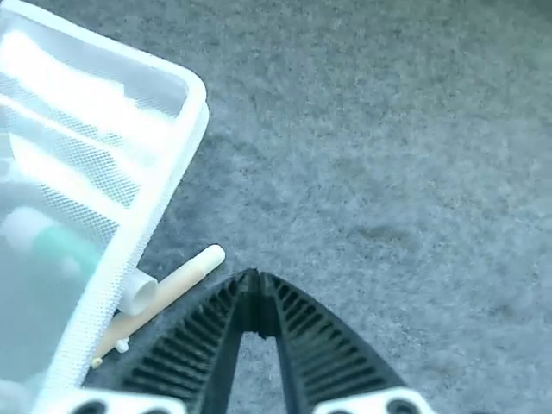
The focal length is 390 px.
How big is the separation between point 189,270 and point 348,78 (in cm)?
17.0

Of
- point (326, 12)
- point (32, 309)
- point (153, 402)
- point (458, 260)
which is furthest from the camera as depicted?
point (326, 12)

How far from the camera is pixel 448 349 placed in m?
0.21

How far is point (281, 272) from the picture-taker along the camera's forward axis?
213 millimetres

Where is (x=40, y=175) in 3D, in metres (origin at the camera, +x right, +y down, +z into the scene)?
(-0.128, -0.017, 0.203)

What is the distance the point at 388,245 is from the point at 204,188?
4.42 inches

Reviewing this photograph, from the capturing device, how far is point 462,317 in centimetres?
21.4

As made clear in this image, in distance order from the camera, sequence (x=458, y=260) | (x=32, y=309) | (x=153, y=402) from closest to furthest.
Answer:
(x=153, y=402)
(x=32, y=309)
(x=458, y=260)

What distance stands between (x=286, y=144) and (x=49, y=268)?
0.15 meters

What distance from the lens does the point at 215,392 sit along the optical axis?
3.44 inches

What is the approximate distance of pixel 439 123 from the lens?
26.7 cm

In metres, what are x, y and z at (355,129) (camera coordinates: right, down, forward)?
(0.046, -0.051, 0.257)

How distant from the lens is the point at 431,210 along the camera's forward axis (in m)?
0.24

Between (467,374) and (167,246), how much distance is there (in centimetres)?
17.2

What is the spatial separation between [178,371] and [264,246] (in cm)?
13.4

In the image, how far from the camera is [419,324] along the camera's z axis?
0.690ft

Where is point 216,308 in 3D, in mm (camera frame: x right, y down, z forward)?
(-19, 28, 107)

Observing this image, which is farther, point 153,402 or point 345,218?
point 345,218

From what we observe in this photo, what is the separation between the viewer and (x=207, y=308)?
10.6 centimetres

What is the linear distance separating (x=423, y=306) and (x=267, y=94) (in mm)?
163

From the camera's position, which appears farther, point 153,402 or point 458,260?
point 458,260

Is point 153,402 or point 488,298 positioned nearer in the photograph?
point 153,402

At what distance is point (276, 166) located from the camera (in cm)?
23.9
